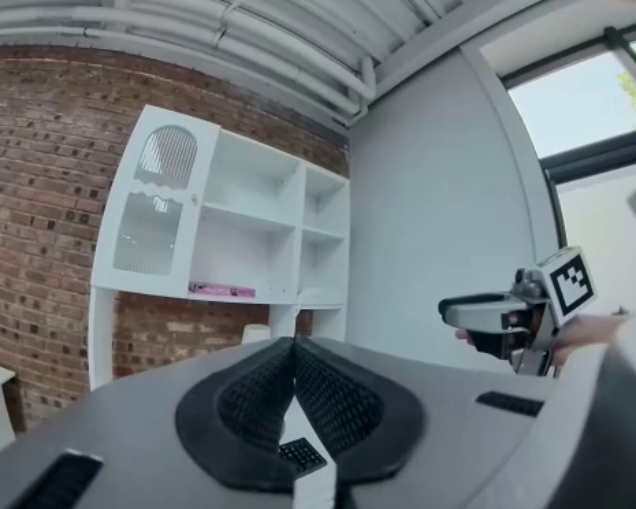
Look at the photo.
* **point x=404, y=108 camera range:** 1.216 metres
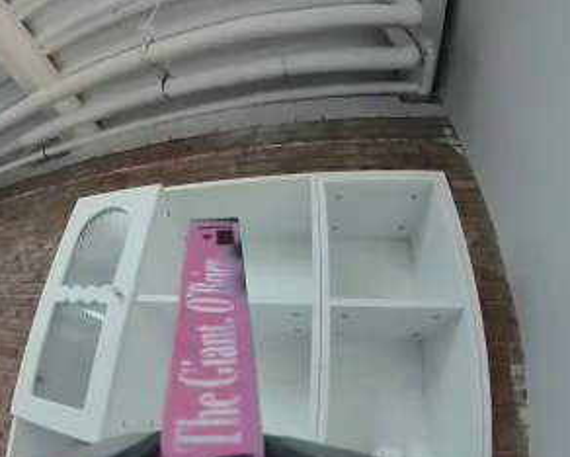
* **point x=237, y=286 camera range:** 0.128 metres
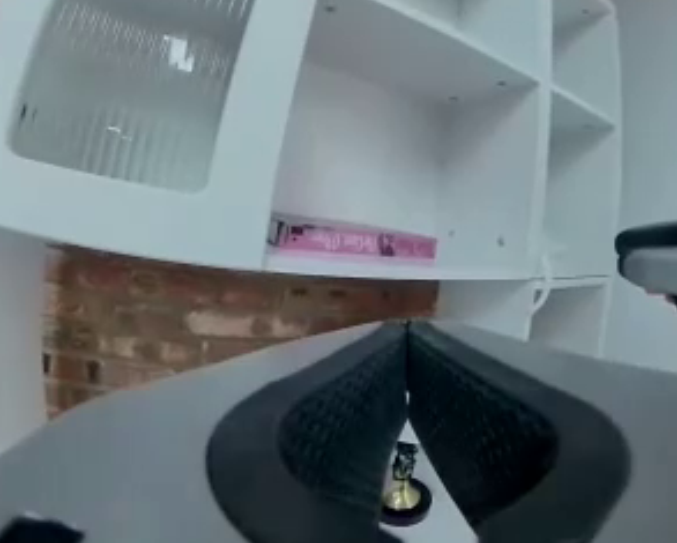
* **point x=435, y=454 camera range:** 0.111 metres
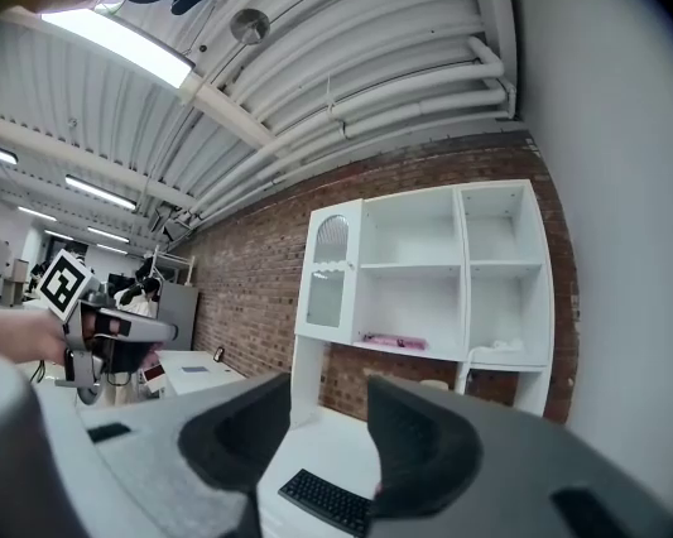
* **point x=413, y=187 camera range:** 1.107 metres
